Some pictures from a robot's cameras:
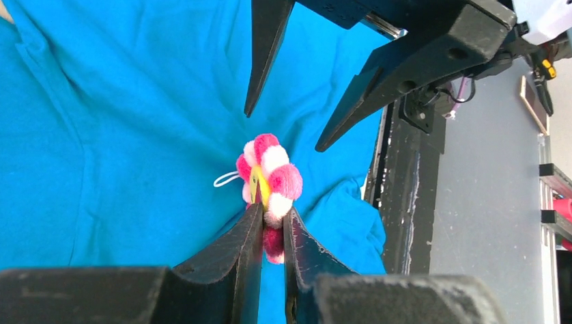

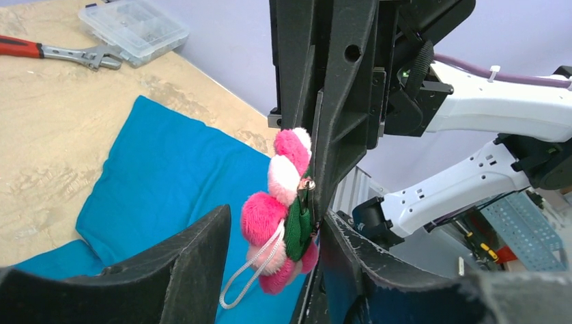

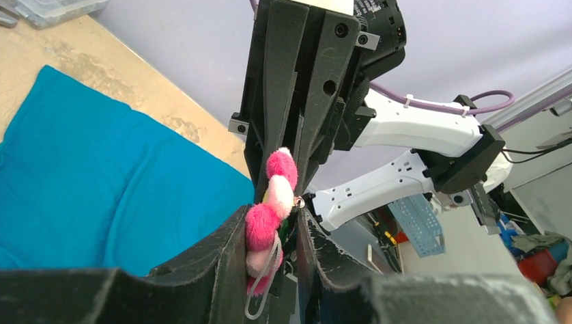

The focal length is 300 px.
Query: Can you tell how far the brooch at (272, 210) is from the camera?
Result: I'd estimate 0.123m.
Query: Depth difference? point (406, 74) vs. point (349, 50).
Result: Roughly 0.490m farther from the camera.
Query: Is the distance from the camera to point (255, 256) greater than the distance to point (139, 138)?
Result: No
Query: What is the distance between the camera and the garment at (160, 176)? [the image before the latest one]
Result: Maybe 0.486m.
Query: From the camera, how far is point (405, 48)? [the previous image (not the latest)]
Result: Roughly 0.241m from the viewpoint.
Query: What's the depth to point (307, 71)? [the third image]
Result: That's 0.177m.
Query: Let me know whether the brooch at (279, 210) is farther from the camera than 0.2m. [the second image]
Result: No
